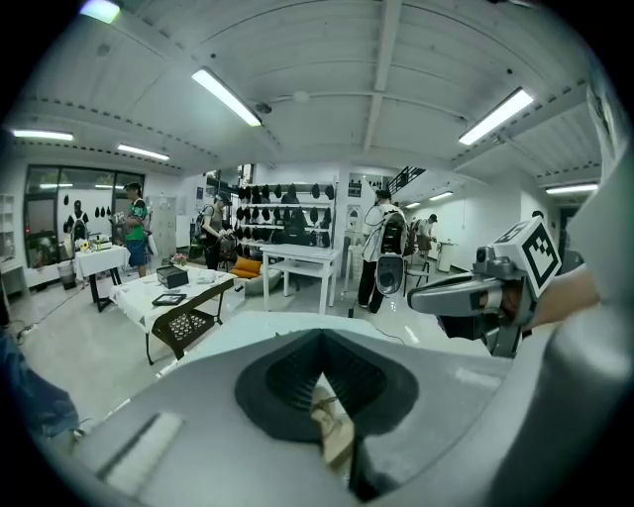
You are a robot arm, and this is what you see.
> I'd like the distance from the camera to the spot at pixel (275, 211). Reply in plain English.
The estimated depth of the spot at pixel (275, 211) from the camera is 264.7 cm.
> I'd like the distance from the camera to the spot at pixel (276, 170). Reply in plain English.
The estimated depth of the spot at pixel (276, 170) from the camera is 640.5 cm.
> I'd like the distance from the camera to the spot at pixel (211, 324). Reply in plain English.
The estimated depth of the spot at pixel (211, 324) from the camera is 86.0 cm.
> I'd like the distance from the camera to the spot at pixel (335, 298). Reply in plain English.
The estimated depth of the spot at pixel (335, 298) from the camera is 219.4 cm.
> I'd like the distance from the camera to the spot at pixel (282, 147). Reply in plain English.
The estimated depth of the spot at pixel (282, 147) from the camera is 287.8 cm.
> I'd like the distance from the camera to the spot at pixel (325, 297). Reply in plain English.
The estimated depth of the spot at pixel (325, 297) from the camera is 143.2 cm.
